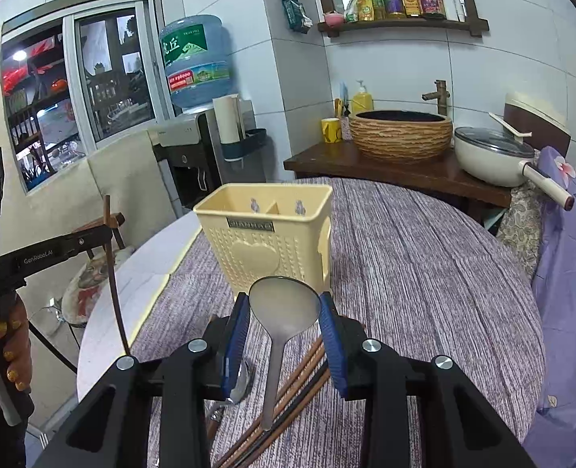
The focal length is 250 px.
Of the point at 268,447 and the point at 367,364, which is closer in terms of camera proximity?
the point at 367,364

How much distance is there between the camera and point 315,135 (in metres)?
1.037

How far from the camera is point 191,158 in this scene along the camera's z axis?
2.856 ft

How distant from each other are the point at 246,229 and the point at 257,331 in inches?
5.51

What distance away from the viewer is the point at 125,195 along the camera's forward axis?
877 millimetres

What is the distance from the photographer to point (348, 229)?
1.496 ft

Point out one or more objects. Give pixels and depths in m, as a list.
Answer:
- grey metal spoon [283,311]: 0.115 m
- cream perforated plastic holder [267,238]: 0.238 m
- bench [424,266]: 0.338 m

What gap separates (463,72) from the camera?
2.146 feet

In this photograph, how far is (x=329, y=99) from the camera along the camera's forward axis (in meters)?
1.066

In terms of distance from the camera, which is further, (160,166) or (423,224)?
(160,166)

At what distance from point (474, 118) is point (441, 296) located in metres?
0.927

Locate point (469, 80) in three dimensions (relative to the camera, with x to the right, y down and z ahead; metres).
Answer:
(0.748, -0.632, 0.655)

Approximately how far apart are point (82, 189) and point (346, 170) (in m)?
0.998

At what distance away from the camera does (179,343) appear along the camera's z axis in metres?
0.288

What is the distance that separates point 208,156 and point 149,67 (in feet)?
1.940

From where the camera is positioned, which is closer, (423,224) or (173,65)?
(423,224)

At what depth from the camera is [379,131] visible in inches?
26.16

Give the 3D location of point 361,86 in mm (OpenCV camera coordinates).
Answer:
(335, -663, 936)
